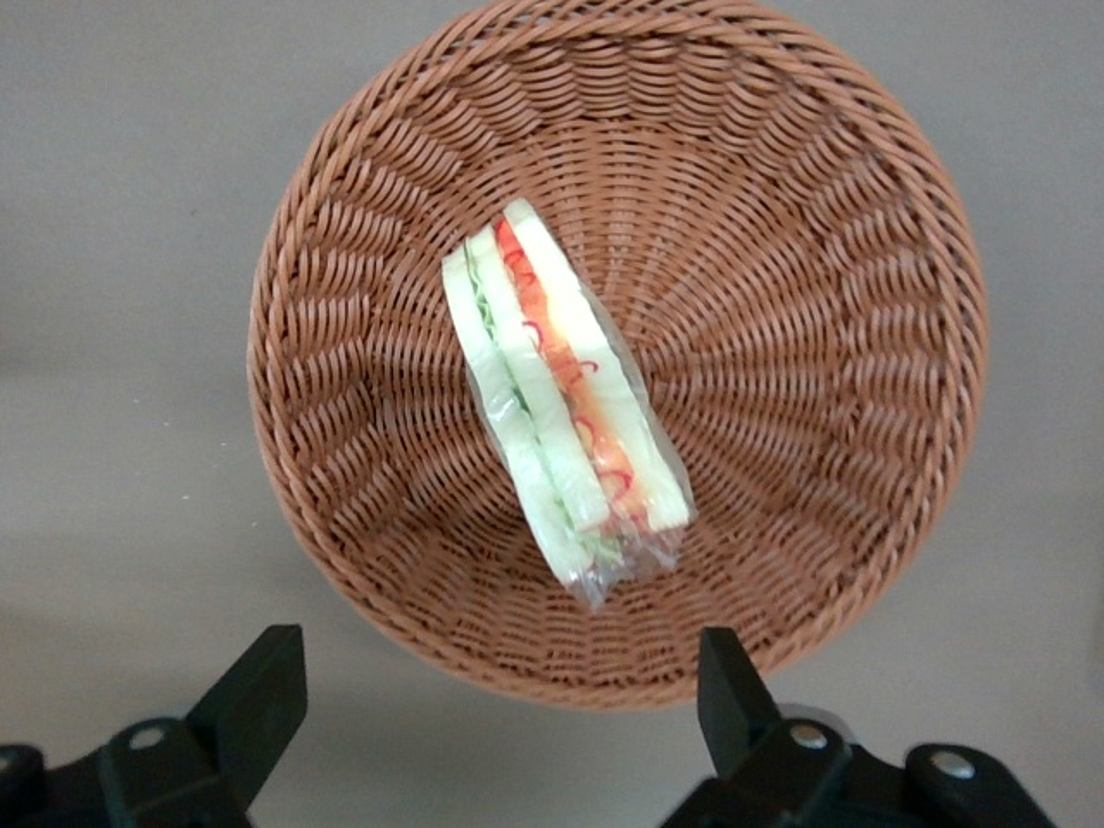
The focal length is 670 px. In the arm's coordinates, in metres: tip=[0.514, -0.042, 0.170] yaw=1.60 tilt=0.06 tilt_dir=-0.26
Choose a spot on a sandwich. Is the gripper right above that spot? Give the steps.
Sandwich: at (563, 416)
Spot straight below the gripper: (535, 454)
Gap right in the picture ~ 0.014 m
Gap up in the picture ~ 0.040 m
Picture right, in the arm's axes = (cos(yaw), sin(yaw)) = (cos(1.60), sin(1.60)) = (-0.029, 1.000)
Picture up, in the arm's axes = (-sin(yaw), cos(yaw)) = (-1.000, -0.029)
Move = gap right * picture right + gap up * picture up = 0.014 * (-0.029, 1.000) + 0.040 * (-1.000, -0.029) = (-0.040, 0.013) m
New position = tip + move = (0.514, -0.042) + (-0.040, 0.013) = (0.474, -0.029) m
Length of the move = sqrt((-0.040)**2 + 0.013**2) = 0.042 m
Lined up (within 0.02 m)? 0.042 >= 0.02, so no
